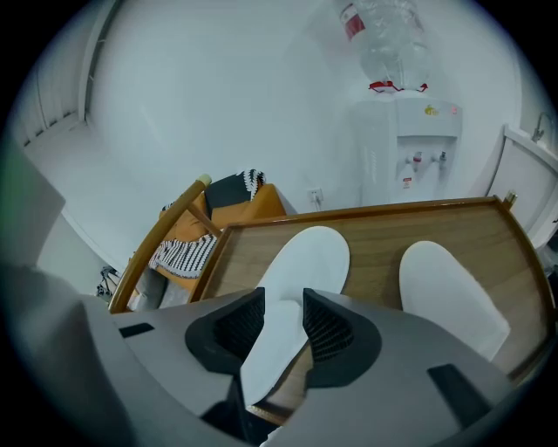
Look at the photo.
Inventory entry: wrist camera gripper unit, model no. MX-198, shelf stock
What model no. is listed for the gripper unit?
MX-198
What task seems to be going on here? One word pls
Grasping
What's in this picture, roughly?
A gripper with black ribbed fingers over flat white slipper-shaped items on a wood-rimmed surface, with a water dispenser and a cushioned chair behind.
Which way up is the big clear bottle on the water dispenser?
It's upside down, with its neck in the dispenser.
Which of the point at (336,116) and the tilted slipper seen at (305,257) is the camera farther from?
the point at (336,116)
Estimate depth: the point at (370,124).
33.4 cm
